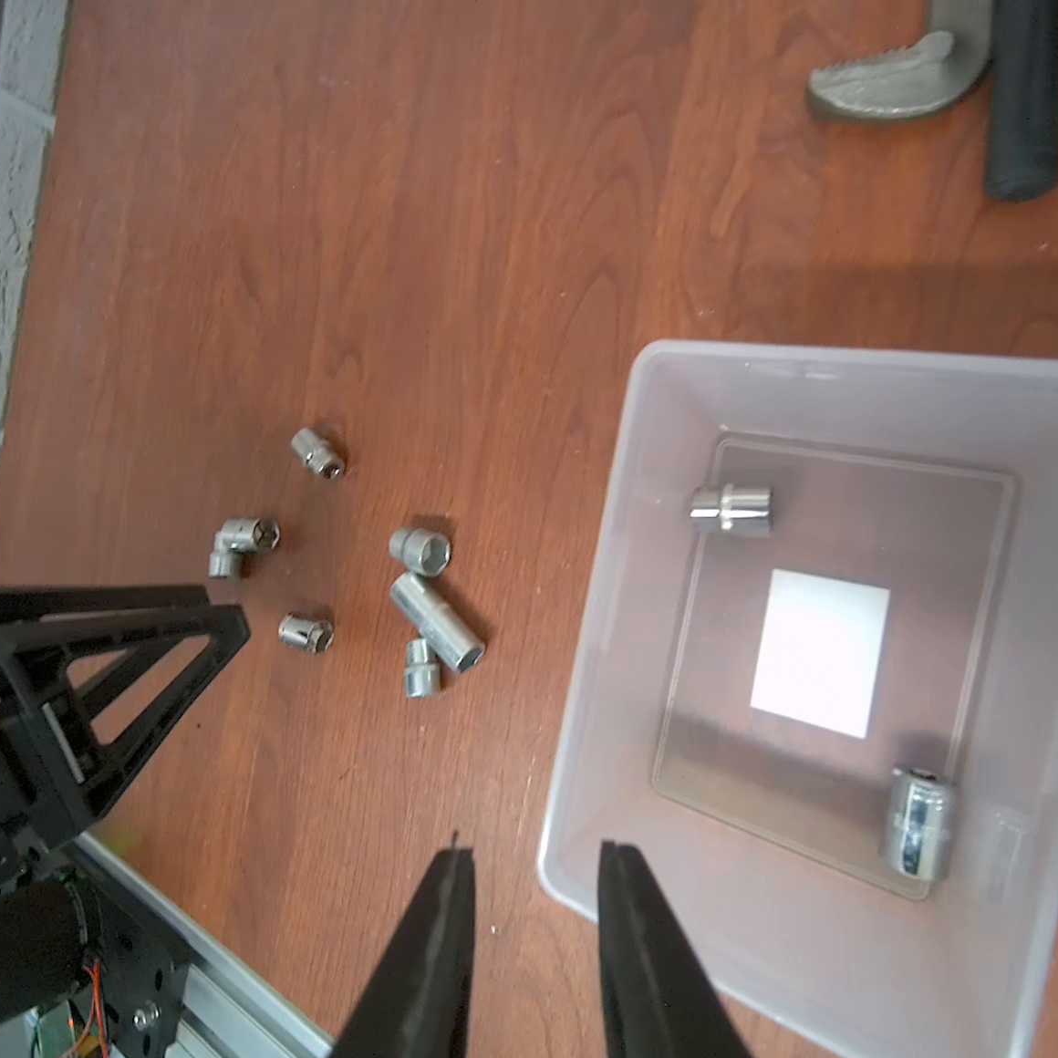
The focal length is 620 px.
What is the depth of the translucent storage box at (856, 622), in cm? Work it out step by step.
Actual span ~ 14.5 cm
Endpoints: (776, 1022), (910, 353)
Apparent span = sqrt((910 - 776)**2 + (1022 - 353)**2) = 682 px
Distance from the camera = focal length * actual span / apparent span = 620 * 14.5 / 682 = 13.2 cm
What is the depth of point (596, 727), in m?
0.18
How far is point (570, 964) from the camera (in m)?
0.24
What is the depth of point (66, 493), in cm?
45.0
